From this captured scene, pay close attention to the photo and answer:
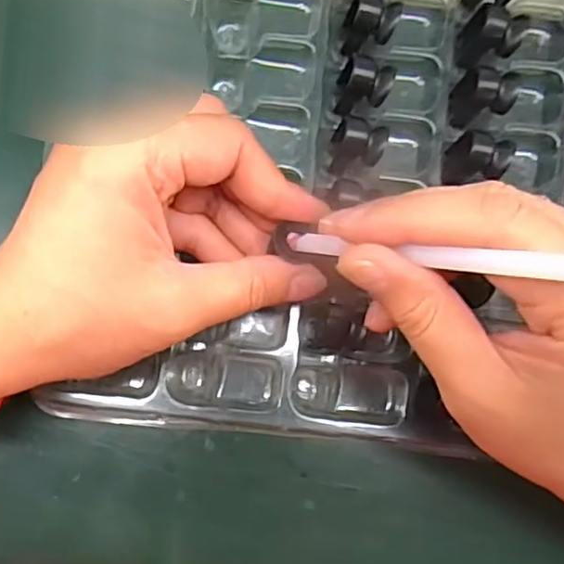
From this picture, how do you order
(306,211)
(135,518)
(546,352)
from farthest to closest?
1. (135,518)
2. (306,211)
3. (546,352)

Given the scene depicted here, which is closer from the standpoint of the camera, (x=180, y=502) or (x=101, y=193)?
(x=101, y=193)

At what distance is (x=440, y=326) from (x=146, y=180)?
97 millimetres

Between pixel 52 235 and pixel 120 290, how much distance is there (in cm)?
2.6

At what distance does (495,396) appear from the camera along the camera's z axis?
0.192m

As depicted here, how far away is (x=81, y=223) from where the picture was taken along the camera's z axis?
0.188 metres

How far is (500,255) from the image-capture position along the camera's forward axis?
17.8 cm

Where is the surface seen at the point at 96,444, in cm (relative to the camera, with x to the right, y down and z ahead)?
(-8.0, 7.0, 26.3)

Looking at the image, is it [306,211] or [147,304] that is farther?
[306,211]

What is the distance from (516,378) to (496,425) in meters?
0.017

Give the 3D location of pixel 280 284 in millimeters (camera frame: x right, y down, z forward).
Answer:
(-1, 2, 223)

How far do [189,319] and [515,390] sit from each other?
0.324ft

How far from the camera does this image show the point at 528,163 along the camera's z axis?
283 mm

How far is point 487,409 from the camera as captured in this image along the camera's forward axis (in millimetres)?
195

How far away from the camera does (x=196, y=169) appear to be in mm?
202

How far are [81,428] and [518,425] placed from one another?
0.173m

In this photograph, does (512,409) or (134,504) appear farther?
(134,504)

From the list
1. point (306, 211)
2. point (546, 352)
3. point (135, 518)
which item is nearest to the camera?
point (546, 352)

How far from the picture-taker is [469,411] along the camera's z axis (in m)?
0.199

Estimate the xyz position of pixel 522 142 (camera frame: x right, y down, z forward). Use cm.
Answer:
(9.6, -5.5, 28.4)

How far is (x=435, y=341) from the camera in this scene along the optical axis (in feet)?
0.642

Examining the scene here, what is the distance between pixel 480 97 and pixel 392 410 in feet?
0.414

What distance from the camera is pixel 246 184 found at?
215 mm
